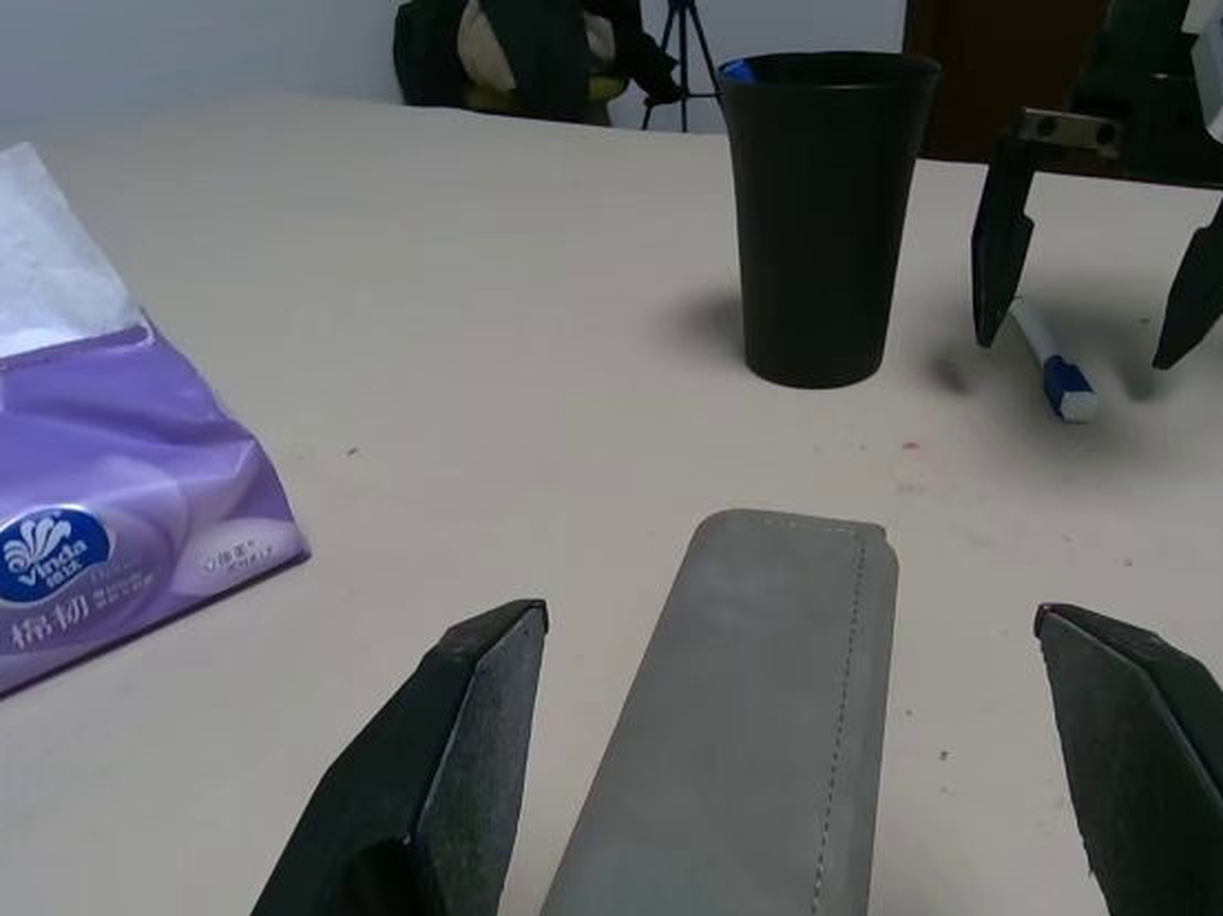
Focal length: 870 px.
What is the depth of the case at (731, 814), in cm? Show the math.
Actual size ~ 6.1 cm
Edge pixels: (602, 761), (870, 871)
Size in pixels = sqrt((870 - 602)**2 + (871 - 761)**2) = 290 px
Distance from the camera = focal length * actual size / size in pixels = 870 * 6.1 / 290 = 18.3 cm
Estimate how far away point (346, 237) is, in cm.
55.7
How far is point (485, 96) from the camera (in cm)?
158.0
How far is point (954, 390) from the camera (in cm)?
37.0
